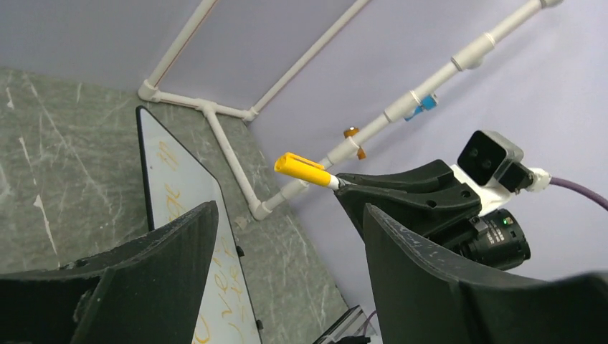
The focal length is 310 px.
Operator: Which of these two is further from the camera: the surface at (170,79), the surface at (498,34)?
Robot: the surface at (170,79)
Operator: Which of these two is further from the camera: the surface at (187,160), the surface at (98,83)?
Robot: the surface at (98,83)
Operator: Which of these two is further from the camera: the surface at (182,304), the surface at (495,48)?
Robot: the surface at (495,48)
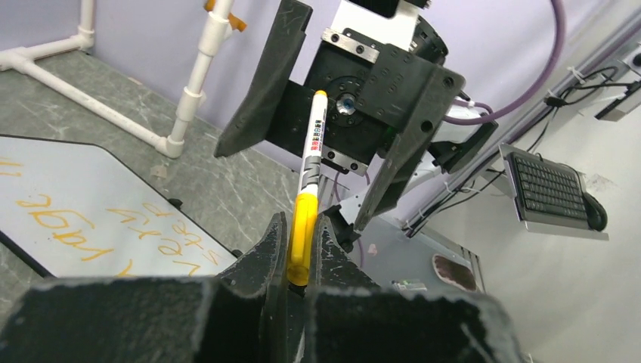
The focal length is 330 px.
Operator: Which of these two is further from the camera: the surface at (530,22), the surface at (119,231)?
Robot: the surface at (530,22)
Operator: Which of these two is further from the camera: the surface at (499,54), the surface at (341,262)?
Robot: the surface at (499,54)
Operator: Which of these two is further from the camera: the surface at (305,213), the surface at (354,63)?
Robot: the surface at (354,63)
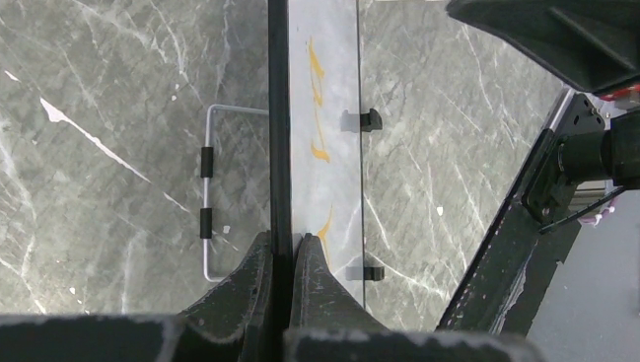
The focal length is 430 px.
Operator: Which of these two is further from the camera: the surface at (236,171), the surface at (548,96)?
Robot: the surface at (548,96)
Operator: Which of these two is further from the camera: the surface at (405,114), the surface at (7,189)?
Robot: the surface at (405,114)
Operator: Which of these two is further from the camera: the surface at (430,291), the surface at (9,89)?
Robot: the surface at (430,291)
